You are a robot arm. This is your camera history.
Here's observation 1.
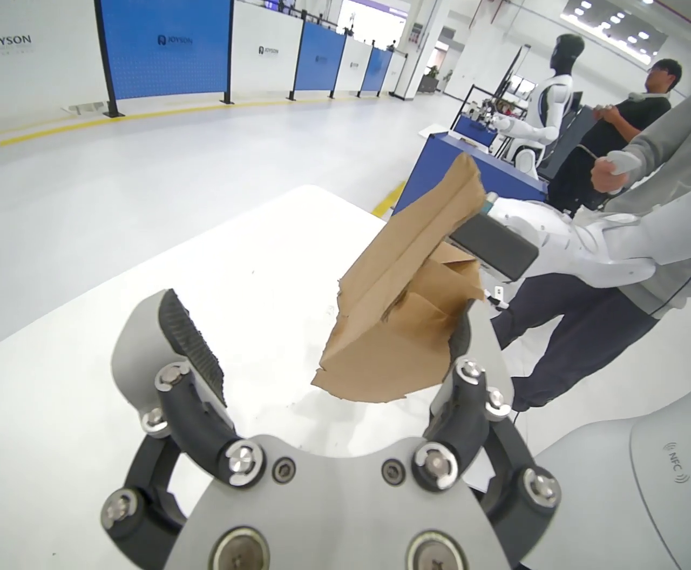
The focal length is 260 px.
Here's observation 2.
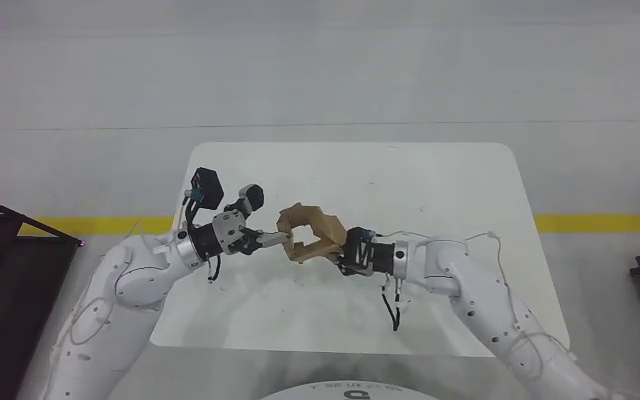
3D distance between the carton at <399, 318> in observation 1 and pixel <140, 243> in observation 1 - 1.59m
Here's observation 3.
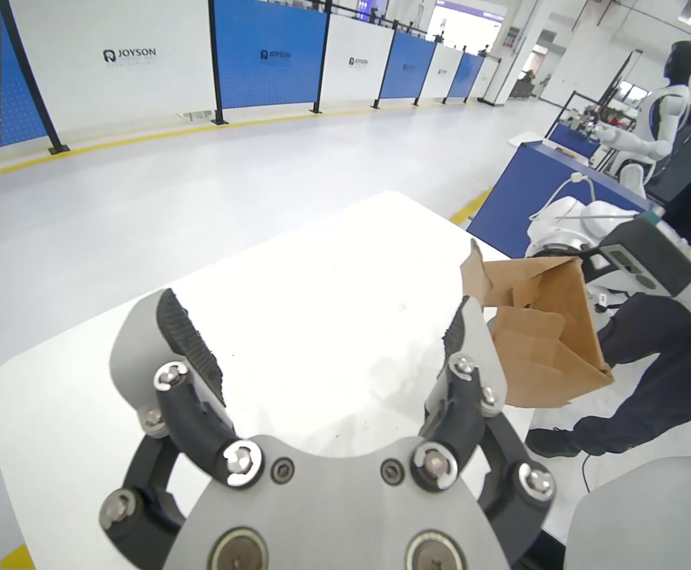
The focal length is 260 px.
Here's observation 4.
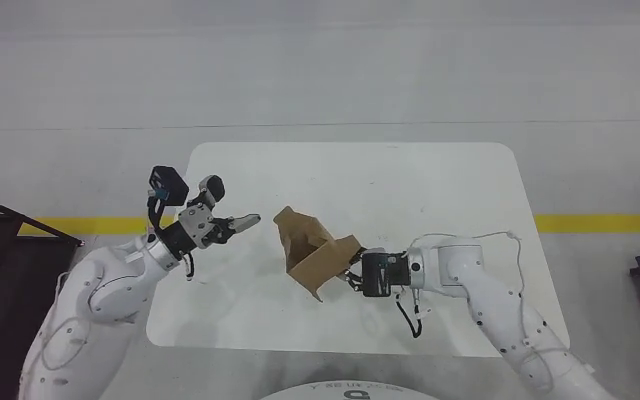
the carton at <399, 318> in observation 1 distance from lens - 0.13m
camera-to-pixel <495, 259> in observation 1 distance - 0.19m
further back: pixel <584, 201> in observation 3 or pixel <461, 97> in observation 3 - Pixel <461, 97> in observation 3
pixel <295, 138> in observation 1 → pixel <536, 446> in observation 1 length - 3.33m
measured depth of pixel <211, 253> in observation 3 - 1.41m
